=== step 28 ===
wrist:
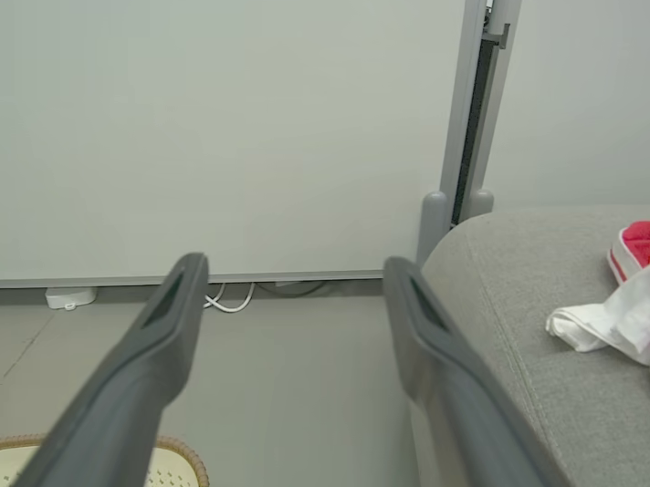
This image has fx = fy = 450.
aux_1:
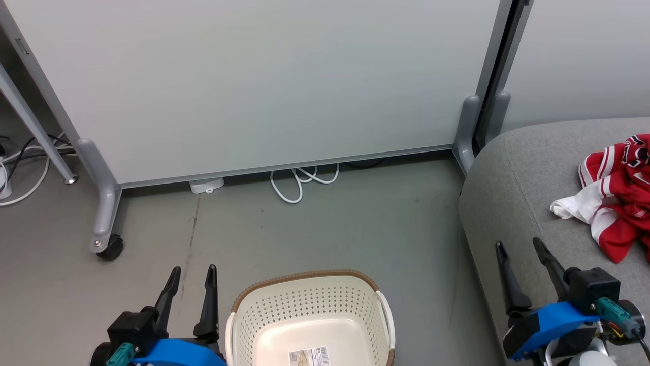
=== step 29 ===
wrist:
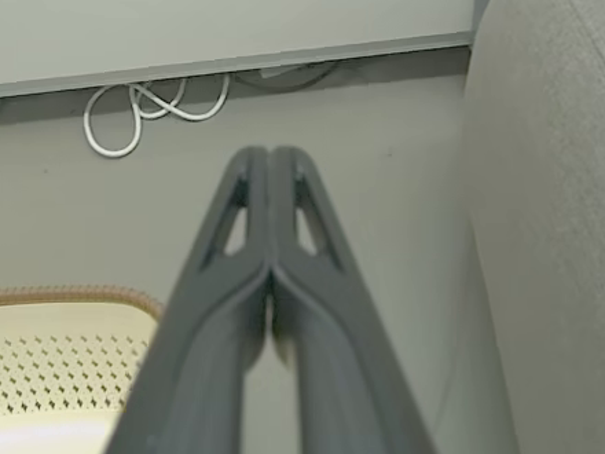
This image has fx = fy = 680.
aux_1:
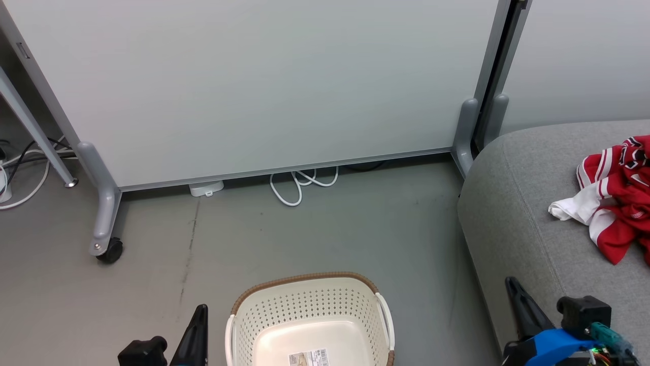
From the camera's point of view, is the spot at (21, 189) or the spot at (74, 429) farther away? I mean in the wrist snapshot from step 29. spot at (21, 189)
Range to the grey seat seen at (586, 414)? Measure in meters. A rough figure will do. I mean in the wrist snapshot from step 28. 0.27
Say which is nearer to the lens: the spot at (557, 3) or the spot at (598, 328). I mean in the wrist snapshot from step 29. spot at (598, 328)
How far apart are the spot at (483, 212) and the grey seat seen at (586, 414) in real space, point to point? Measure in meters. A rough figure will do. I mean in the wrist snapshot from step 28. 0.56
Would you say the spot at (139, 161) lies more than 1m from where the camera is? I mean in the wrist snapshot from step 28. Nope.
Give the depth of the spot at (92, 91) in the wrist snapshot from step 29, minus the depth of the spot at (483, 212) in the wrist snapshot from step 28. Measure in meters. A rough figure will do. 0.14
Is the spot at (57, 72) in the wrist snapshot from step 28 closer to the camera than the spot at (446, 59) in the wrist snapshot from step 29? Yep.
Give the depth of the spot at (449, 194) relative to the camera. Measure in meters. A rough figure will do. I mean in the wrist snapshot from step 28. 0.78
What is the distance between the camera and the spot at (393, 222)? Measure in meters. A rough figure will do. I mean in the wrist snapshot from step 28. 0.80
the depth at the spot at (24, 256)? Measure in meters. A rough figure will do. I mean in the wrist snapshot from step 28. 0.80
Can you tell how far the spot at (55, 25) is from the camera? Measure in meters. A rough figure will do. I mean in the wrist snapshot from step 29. 0.77
